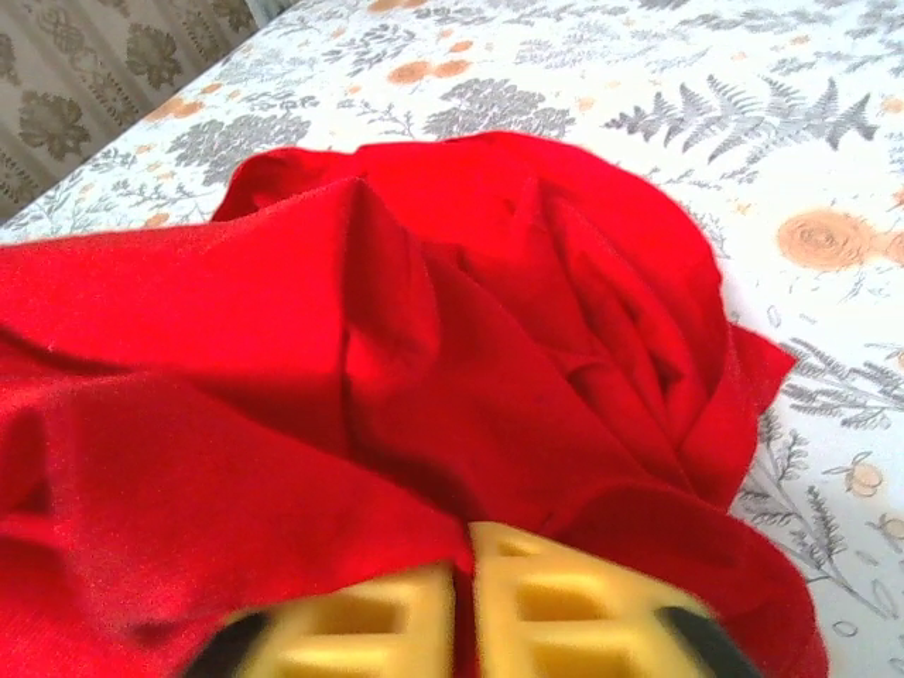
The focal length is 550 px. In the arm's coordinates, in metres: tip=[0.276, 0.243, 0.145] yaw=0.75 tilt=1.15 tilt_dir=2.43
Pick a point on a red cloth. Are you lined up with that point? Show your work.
Red cloth: pixel (269, 403)
Spot straight below the gripper: (463, 548)
Gap right in the image ~ -0.027 m
Gap up in the image ~ 0.020 m
Image right, in the arm's axes = (cos(yaw), sin(yaw)) = (cos(0.75), sin(0.75)) = (0.732, 0.682)
Image up, in the arm's axes = (-sin(yaw), cos(yaw)) = (-0.682, 0.732)
Move = gap right * image right + gap up * image up = -0.027 * (0.732, 0.682) + 0.020 * (-0.682, 0.732) = (-0.033, -0.004) m
Target = tip + move = (0.276, 0.243) + (-0.033, -0.004) = (0.243, 0.239) m
Length of the move = sqrt((-0.033)**2 + (-0.004)**2) = 0.033 m
Lined up (within 0.02 m)? 0.033 >= 0.02, so no
